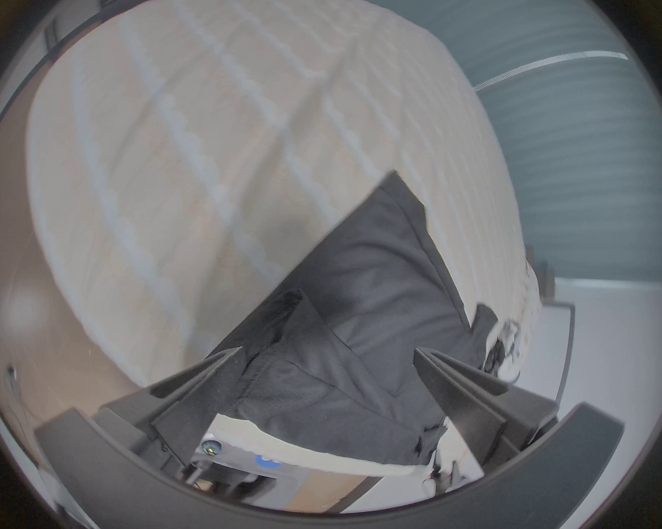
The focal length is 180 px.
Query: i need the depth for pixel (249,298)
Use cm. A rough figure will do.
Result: 14cm.
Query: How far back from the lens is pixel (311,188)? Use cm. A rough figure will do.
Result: 16cm.
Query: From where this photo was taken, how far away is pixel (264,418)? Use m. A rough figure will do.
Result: 0.14m.
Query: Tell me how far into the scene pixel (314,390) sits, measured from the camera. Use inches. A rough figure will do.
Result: 6in.
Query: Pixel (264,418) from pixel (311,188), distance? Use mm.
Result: 220mm.
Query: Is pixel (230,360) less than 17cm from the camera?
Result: Yep.
